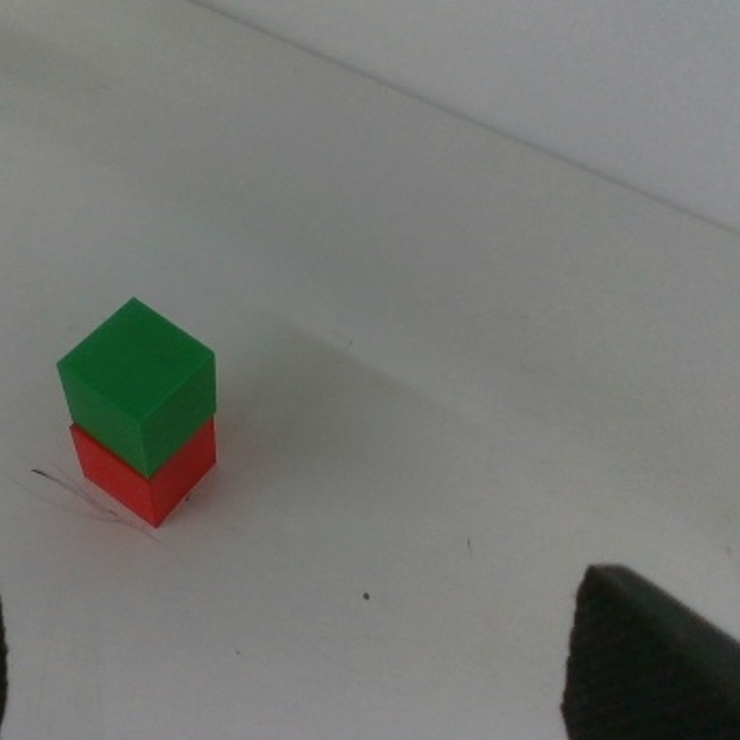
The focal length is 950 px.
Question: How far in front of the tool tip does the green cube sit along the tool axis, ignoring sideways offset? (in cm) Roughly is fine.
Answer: around 28 cm

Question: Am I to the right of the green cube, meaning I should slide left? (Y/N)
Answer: Y

